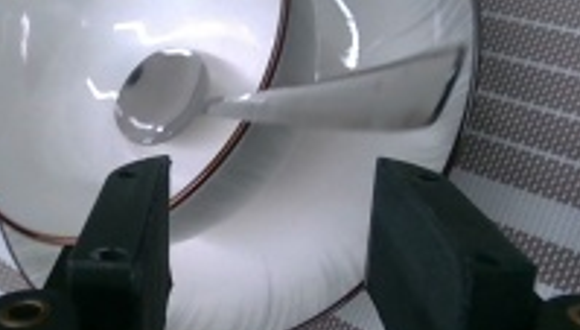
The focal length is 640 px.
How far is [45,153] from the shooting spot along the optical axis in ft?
0.635

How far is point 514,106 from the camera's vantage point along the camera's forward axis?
20.0cm

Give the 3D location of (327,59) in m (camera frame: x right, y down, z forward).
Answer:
(0.012, -0.036, 0.221)

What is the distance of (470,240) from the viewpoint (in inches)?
3.05

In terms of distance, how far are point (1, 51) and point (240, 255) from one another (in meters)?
0.103

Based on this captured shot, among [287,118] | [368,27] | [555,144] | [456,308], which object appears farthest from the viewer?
[368,27]

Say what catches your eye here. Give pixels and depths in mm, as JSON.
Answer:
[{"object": "bowl", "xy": [74, 1], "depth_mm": 204}, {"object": "spoon", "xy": [278, 97], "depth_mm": 149}]

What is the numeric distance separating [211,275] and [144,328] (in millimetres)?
137

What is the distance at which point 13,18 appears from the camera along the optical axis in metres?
0.198

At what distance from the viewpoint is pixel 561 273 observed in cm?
18.3

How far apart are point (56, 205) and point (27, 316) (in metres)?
0.119

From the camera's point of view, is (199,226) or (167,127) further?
(167,127)

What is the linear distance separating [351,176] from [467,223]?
121 mm

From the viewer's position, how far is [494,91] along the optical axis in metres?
0.203

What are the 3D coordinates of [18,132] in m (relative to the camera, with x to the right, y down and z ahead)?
(-0.086, -0.010, 0.192)

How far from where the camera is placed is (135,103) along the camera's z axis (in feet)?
0.663

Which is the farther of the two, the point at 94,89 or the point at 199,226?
the point at 94,89

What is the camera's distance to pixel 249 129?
146 mm
